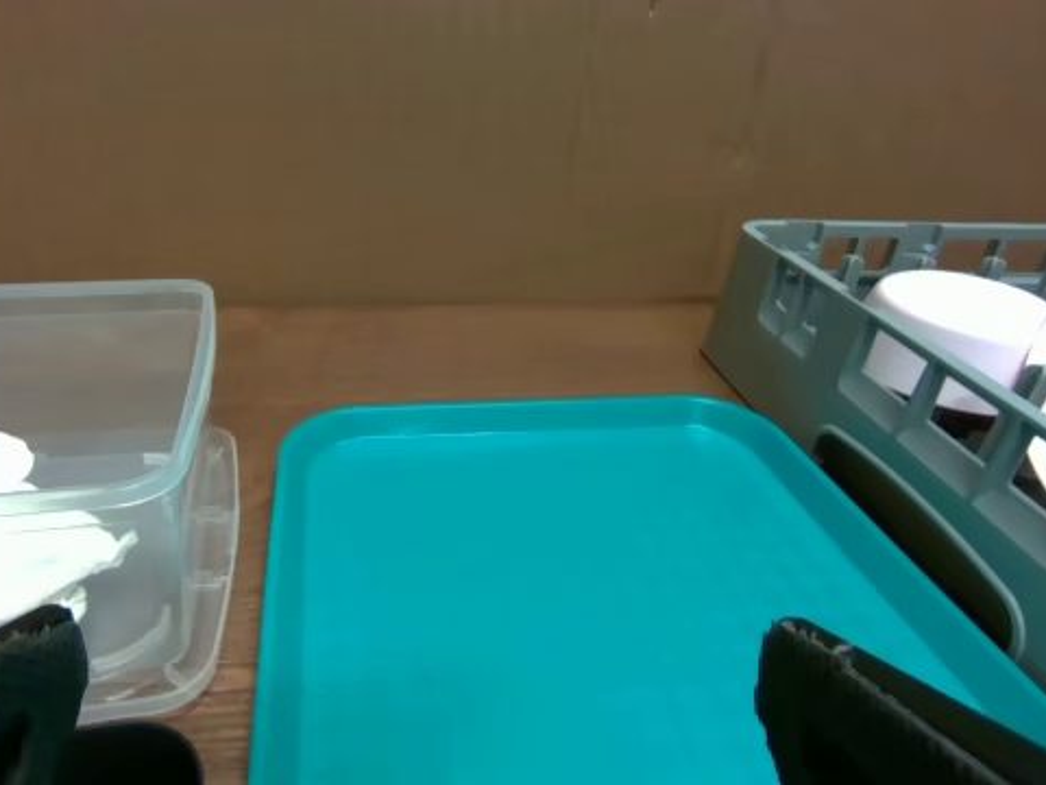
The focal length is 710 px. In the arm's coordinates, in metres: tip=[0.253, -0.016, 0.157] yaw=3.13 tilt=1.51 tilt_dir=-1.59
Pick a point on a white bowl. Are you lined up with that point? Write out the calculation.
White bowl: at (977, 315)
Going straight down, the gripper lands: below the picture
Gap right in the picture ≈ 0.315 m
Gap up in the picture ≈ 0.301 m
Picture right, in the arm's axes = (cos(yaw), sin(yaw)) = (cos(3.13), sin(3.13)) = (-1.000, 0.012)
Picture up, in the arm's axes = (-sin(yaw), cos(yaw)) = (-0.012, -1.000)
Move = gap right · picture right + gap up · picture up = 0.315 · (-1.000, 0.012) + 0.301 · (-0.012, -1.000) = (-0.319, -0.297) m
Goal = tip + move = (0.253, -0.016) + (-0.319, -0.297) = (-0.066, -0.313) m
Distance to move = √((-0.319)² + (-0.297)²) = 0.436 m
Lined up (within 0.02 m)? 0.436 ≥ 0.02, so no
